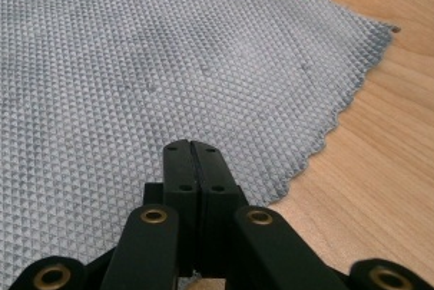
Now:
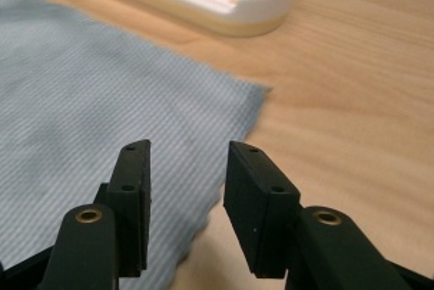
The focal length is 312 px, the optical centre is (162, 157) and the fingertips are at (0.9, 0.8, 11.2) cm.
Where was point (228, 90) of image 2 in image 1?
[348, 24]
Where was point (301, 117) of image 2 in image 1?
[425, 65]
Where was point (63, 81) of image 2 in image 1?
out of view
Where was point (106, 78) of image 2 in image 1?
out of view
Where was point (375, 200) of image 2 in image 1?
out of view
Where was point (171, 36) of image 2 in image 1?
out of view
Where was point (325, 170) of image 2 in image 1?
out of view
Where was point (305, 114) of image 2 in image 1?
[430, 63]
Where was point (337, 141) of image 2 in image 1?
out of view
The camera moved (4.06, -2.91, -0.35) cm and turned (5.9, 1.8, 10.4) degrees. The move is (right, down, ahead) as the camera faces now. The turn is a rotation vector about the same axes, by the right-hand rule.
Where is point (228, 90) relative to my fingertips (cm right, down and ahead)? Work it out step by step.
Same point in image 1: (348, 24)
Lens distortion: small
Corrected for the turn = (348, 24) rotated by (-5.9, -1.8, -10.4) degrees = (305, 34)
Disparity in x = 305 - 228 = 77 px
Pixels from centre = 305 - 162 = 143 px
Depth = (focal length * move right - pixels from centre * move ahead) / disparity = (312 * 4.06 - 143 * (-0.35)) / 77 = (1266.72 - (-50.05)) / 77 = 1316.77 / 77 = 17.1 cm
Right of the camera = (x - centre x) * depth / focal length = (228 - 162) * 17.1 / 312 = 3.6 cm
Down from the camera = (y - centre y) * depth / focal length = (90 - 157) * 17.1 / 312 = -3.7 cm
Offset = (right, down, depth) - fingertips = (3.6, -3.7, 17.1) - (0.9, 0.8, 11.2) = (2.7, -4.5, 5.9) cm
If I closed now, would that point be between the fingertips? no
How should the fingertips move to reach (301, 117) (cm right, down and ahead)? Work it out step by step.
Same point in image 1: (425, 65)
Lens distortion: small
Corrected for the turn = (425, 65) rotated by (-5.9, -1.8, -10.4) degrees = (384, 58)
Disparity in x = 384 - 301 = 83 px
Pixels from centre = 384 - 162 = 222 px
Depth = (focal length * move right - pixels from centre * move ahead) / disparity = (312 * 4.06 - 222 * (-0.35)) / 83 = (1266.72 - (-77.7)) / 83 = 1344.42 / 83 = 16.2 cm
Right of the camera = (x - centre x) * depth / focal length = (301 - 162) * 16.2 / 312 = 7.2 cm
Down from the camera = (y - centre y) * depth / focal length = (117 - 157) * 16.2 / 312 = -2.1 cm
Offset = (right, down, depth) - fingertips = (7.2, -2.1, 16.2) - (0.9, 0.8, 11.2) = (6.3, -2.9, 5.0) cm
If I closed now, would that point be between the fingertips? no
